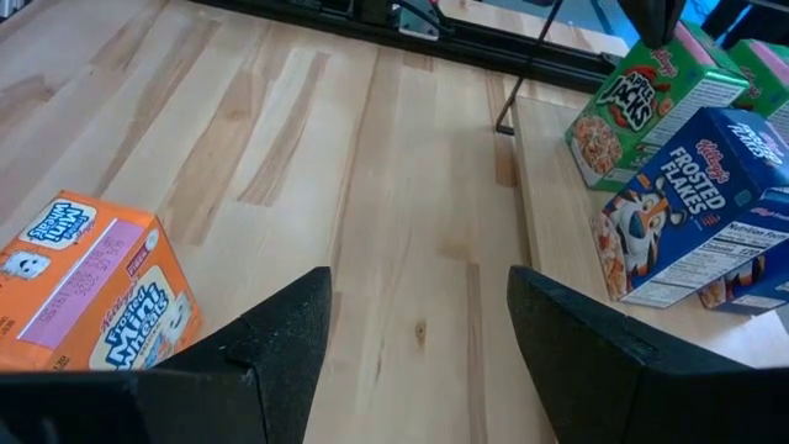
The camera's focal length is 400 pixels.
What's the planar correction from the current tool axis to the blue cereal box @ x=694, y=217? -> 16.4 cm to the right, 2.5 cm down
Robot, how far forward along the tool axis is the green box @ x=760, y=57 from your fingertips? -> 22.1 cm
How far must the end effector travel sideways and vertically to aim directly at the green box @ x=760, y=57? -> 26.1 cm to the right, 6.4 cm up
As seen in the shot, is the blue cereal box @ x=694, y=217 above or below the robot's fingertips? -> above
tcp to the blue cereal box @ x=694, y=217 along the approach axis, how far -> 11.9 cm
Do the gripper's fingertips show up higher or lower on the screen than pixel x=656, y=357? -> higher
